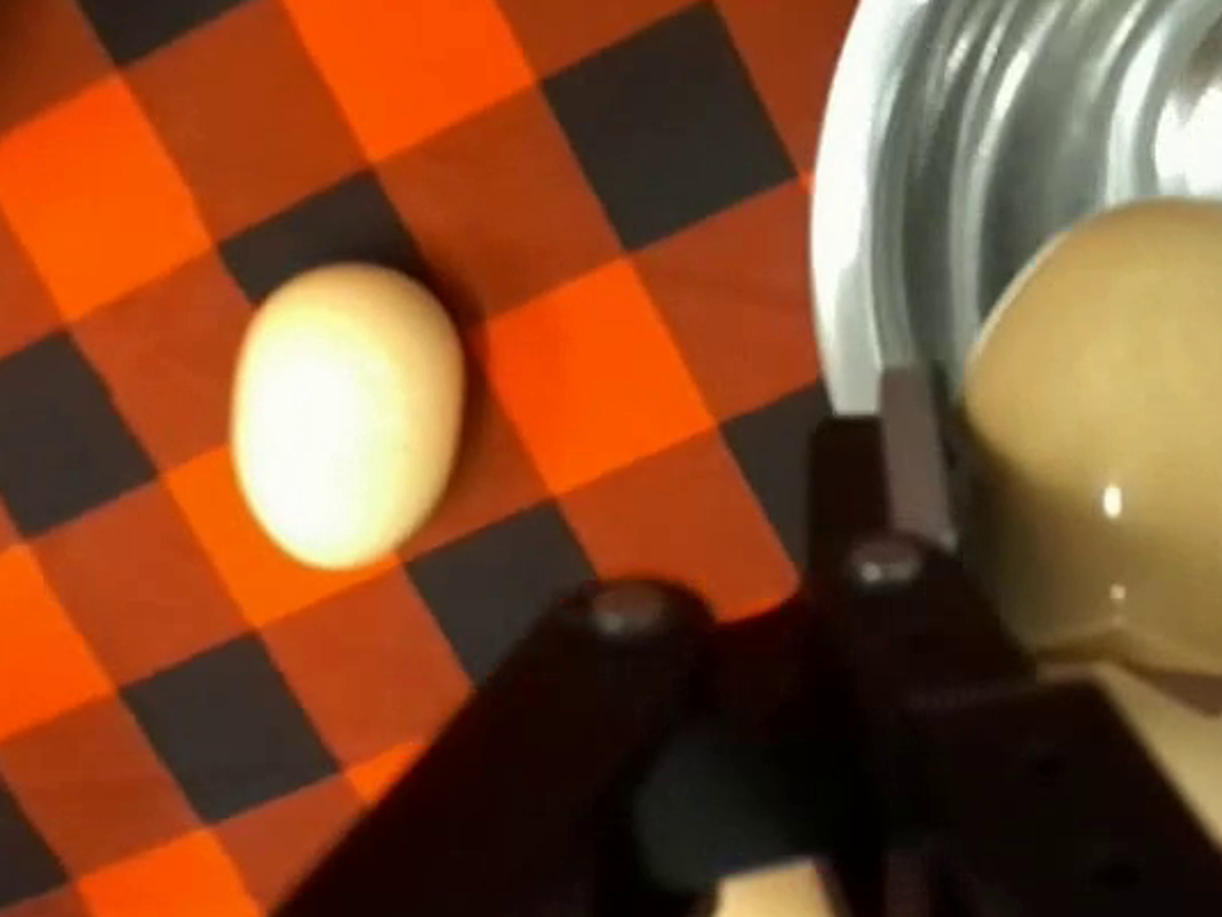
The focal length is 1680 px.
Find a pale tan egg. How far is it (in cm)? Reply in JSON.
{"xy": [1184, 393], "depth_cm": 14.9}
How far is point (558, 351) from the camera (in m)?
0.359
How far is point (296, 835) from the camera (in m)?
0.406
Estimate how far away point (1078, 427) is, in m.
0.152
